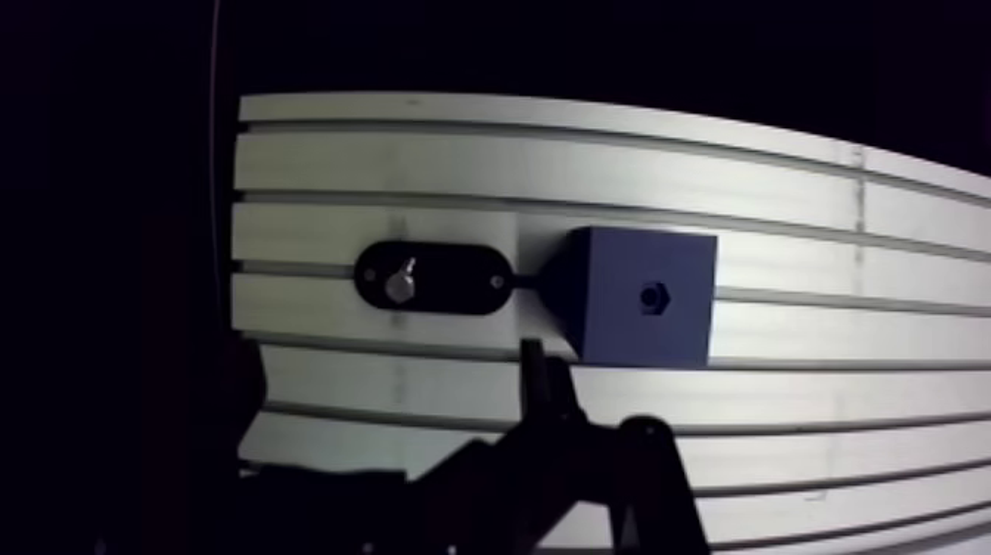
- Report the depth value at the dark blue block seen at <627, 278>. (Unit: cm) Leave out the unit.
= 30.1
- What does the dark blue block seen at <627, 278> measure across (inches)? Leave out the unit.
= 2.9
